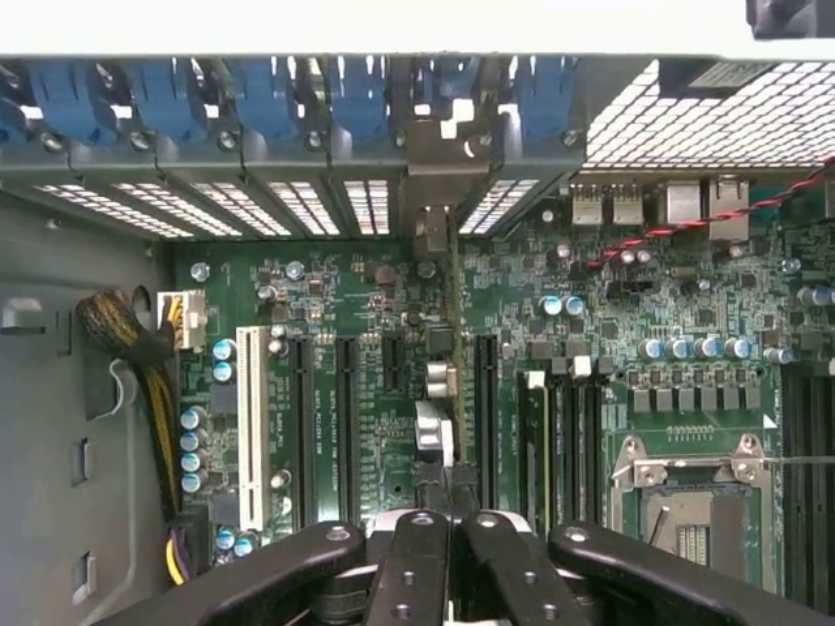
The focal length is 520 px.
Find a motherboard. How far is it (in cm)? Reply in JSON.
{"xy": [609, 397], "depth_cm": 23.4}
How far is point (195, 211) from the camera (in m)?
0.170
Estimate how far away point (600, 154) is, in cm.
18.3
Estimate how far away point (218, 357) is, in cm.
22.0
